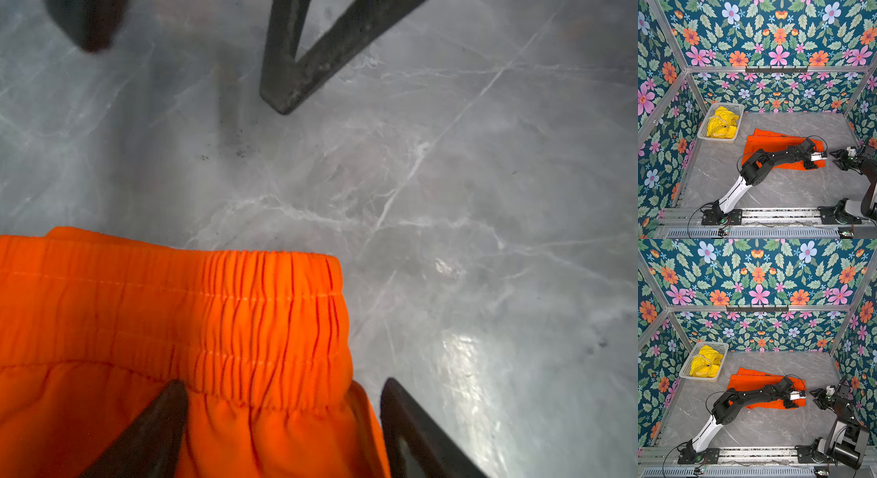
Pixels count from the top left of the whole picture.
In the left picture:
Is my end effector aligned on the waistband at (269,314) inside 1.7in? Yes.
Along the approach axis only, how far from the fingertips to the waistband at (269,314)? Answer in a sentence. Counting only the direction the gripper points, the waistband at (269,314) is ahead of the jaw tips by 7mm.
